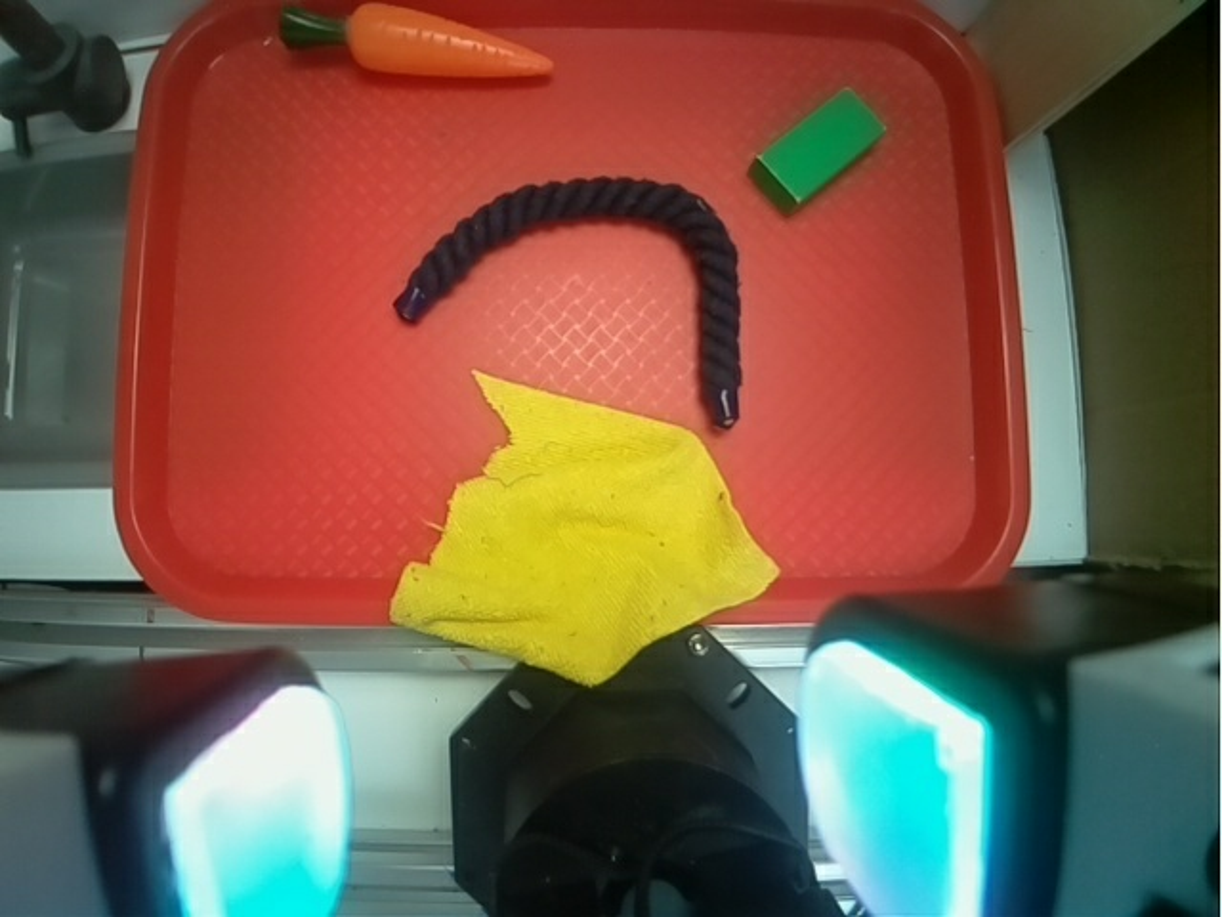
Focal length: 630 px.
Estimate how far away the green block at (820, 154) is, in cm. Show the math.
True span ≈ 2.9 cm
Edge pixels: (796, 125), (837, 175)
Span in the image = √((837 - 796)² + (175 - 125)²) = 65 px
Distance from the camera = focal length × true span / span in the image = 630 × 2.9 / 65 = 28.1 cm
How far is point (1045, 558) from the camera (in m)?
0.289
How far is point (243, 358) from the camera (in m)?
0.276
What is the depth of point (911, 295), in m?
0.284
